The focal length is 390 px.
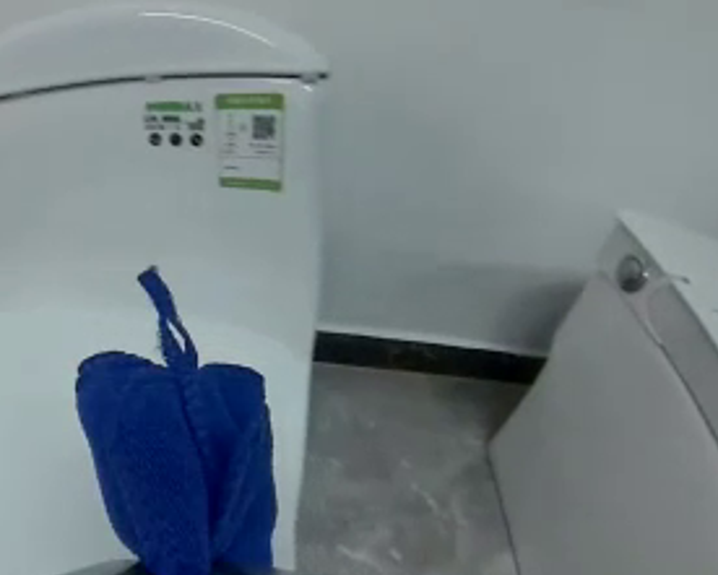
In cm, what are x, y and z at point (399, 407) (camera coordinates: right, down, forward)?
(9.3, 24.7, 84.4)

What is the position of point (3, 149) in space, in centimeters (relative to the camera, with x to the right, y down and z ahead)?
(-27.6, -13.5, 23.6)

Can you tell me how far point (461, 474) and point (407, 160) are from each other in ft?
1.88

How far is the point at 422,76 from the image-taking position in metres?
0.60

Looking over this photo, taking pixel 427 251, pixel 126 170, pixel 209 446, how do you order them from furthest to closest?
pixel 427 251, pixel 126 170, pixel 209 446

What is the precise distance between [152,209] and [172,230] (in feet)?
0.08

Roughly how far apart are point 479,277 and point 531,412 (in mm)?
262

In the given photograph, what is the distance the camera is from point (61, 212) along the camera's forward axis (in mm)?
268

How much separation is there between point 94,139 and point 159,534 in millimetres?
302

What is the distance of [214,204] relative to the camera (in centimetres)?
29.8

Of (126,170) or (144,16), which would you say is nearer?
(144,16)

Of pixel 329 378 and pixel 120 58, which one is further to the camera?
pixel 329 378

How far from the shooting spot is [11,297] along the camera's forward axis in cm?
27.8

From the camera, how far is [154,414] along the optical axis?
93mm

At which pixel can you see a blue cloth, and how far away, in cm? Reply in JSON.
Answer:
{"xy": [178, 456], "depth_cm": 9.0}

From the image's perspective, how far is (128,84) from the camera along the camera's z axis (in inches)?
9.92

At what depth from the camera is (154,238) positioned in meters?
0.30

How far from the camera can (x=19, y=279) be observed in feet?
0.90
